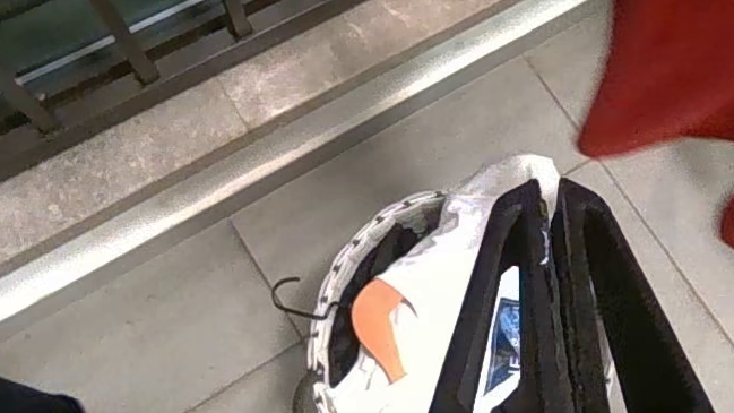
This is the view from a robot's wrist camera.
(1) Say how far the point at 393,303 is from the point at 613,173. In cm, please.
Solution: 57.2
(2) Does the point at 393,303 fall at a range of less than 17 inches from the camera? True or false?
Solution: false
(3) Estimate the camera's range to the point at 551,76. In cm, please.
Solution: 126.7
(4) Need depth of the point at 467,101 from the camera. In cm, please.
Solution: 126.9
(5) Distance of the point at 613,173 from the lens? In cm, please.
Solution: 123.4
